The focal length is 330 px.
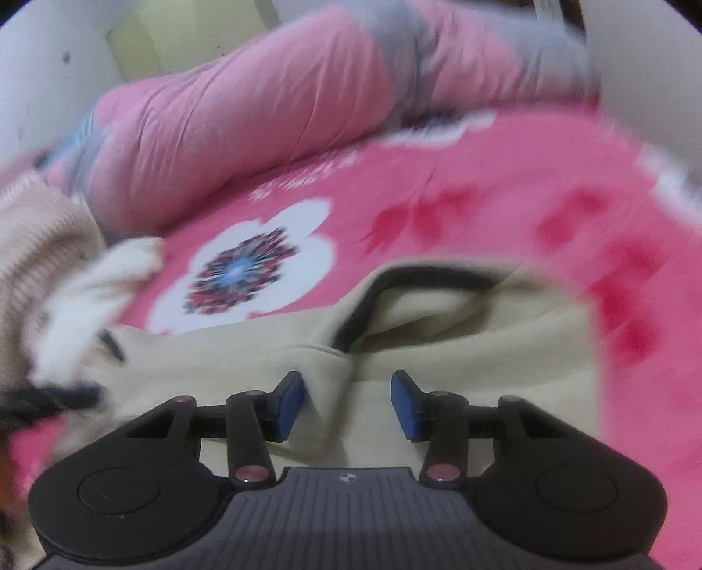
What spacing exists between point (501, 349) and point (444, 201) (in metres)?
0.224

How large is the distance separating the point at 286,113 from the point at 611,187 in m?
0.448

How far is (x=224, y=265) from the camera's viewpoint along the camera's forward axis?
1.216 feet

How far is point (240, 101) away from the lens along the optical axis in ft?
1.324

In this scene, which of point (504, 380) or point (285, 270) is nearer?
point (504, 380)

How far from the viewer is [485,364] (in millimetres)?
137

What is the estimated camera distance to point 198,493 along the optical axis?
0.048 m

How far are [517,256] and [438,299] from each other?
0.437 feet

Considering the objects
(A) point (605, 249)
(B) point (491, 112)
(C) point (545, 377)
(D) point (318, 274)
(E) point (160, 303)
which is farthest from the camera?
(B) point (491, 112)

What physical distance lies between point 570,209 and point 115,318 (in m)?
0.548

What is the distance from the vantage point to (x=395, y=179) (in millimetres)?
384

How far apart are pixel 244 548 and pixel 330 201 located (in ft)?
1.279

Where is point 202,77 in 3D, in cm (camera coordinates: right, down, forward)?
(-24.3, -37.1, 40.7)

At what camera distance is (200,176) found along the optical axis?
0.468m

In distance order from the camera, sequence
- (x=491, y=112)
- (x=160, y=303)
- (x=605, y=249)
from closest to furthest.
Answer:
(x=605, y=249) → (x=160, y=303) → (x=491, y=112)

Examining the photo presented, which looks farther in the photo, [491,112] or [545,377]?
[491,112]

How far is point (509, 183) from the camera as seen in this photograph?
1.016ft

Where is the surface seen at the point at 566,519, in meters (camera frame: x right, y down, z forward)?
(0.039, 0.039, 0.039)

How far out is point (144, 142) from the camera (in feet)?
1.348

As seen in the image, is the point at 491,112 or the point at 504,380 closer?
the point at 504,380

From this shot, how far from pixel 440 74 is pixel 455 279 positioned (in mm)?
512

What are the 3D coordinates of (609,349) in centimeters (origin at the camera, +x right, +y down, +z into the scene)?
(15.8, 2.9, 15.3)

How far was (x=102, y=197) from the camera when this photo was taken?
430 millimetres
